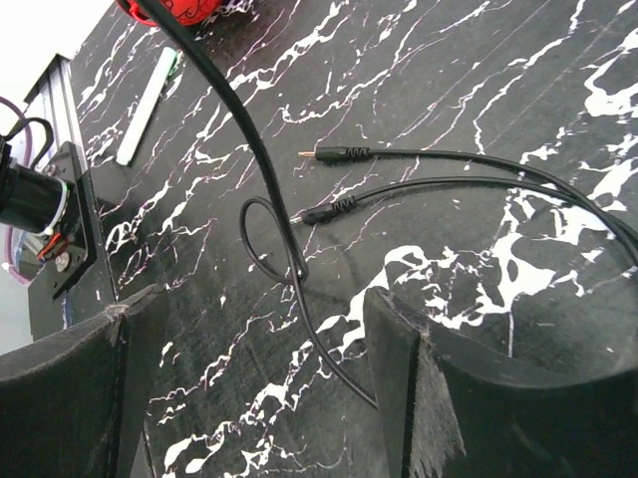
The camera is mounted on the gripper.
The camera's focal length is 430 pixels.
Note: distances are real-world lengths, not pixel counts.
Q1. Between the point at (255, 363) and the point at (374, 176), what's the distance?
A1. Around 12.7 cm

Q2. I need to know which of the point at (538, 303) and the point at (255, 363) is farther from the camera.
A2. The point at (255, 363)

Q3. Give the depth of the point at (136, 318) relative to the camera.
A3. Around 11.2 cm

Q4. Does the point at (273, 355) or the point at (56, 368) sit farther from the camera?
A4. The point at (273, 355)

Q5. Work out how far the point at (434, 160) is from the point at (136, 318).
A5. Around 17.1 cm

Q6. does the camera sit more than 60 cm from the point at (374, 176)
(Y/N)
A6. N

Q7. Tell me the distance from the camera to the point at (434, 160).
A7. Around 22.9 cm

